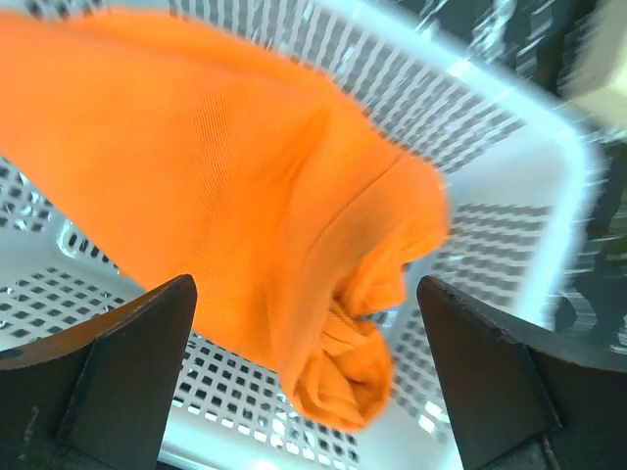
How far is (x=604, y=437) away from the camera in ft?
0.199

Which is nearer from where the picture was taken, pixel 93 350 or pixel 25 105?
pixel 93 350

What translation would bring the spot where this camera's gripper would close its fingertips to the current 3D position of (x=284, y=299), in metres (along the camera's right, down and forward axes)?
(-0.016, 0.016, 0.071)

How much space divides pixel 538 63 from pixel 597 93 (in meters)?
0.058

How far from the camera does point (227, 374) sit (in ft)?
0.878

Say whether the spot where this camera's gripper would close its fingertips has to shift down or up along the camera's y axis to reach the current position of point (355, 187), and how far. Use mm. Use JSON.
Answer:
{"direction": "up", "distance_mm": 44}

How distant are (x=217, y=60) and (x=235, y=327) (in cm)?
16.1

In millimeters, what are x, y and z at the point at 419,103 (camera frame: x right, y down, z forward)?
(68, -87, 246)

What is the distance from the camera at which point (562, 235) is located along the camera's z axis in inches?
8.87

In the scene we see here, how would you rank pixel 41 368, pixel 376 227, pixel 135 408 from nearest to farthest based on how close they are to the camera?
1. pixel 41 368
2. pixel 135 408
3. pixel 376 227

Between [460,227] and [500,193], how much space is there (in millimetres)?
40

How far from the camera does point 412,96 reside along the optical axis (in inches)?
9.57

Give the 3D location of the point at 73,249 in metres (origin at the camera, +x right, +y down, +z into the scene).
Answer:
(-0.186, 0.008, 0.291)

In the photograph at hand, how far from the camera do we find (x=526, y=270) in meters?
0.227

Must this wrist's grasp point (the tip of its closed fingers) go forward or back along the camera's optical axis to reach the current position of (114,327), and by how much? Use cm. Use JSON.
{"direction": "back", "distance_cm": 5.7}

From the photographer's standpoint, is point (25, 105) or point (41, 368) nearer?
point (41, 368)

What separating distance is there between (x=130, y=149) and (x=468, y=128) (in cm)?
20.1

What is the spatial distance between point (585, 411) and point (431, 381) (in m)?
0.196

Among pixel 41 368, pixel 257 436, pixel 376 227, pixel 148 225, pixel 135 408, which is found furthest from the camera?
pixel 257 436

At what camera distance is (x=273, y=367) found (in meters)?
0.259

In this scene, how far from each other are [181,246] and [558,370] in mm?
187

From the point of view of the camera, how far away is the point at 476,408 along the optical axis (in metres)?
0.101

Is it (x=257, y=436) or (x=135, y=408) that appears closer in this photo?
(x=135, y=408)

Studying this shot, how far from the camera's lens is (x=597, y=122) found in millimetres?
345

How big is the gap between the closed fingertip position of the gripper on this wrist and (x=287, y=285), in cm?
7.0

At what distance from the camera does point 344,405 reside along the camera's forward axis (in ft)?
0.800

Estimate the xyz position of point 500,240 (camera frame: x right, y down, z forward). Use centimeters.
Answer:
(12.3, 0.1, 25.3)
